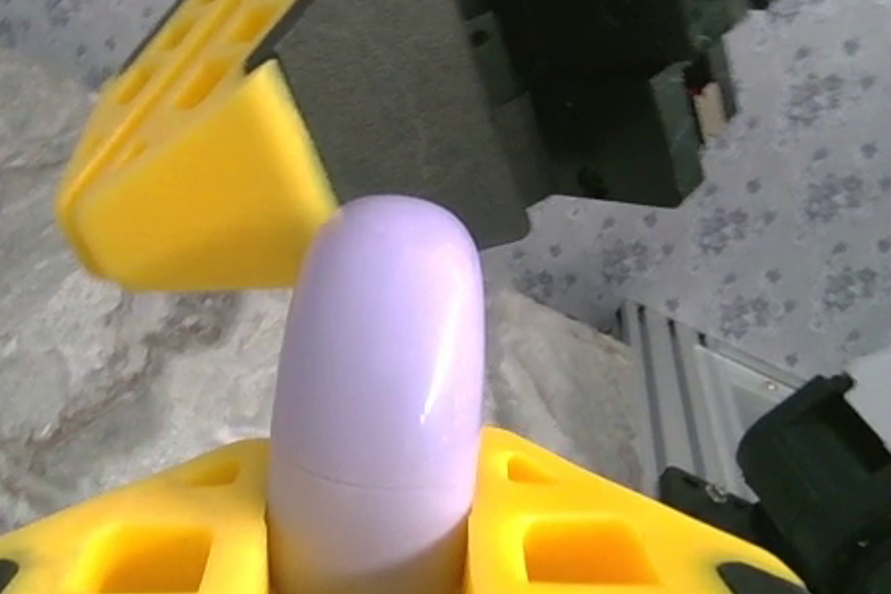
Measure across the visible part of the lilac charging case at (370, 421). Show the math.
Real span ≈ 1.9 cm
Edges: (274, 409), (480, 435)
Apparent span = √((480 − 274)² + (435 − 409)²) = 208 px
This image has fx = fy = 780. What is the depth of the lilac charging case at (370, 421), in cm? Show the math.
Depth = focal length × real span ÷ apparent span = 780 × 1.9 ÷ 208 = 7.1 cm
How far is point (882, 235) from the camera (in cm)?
63.7
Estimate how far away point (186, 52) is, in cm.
12.6
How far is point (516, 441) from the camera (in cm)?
8.5
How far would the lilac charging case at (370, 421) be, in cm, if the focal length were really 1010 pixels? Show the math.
Depth = focal length × real span ÷ apparent span = 1010 × 1.9 ÷ 208 = 9.2 cm
